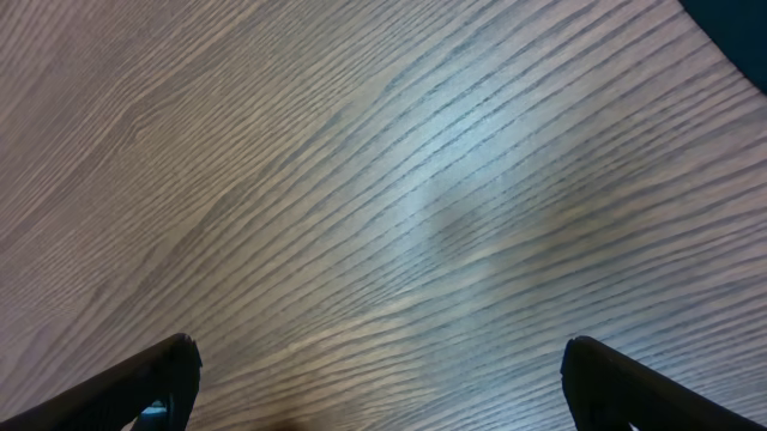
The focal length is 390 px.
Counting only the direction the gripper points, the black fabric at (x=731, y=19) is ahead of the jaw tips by 13.1 cm.
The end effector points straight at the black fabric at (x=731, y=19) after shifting 16.3 cm right and 7.9 cm up.
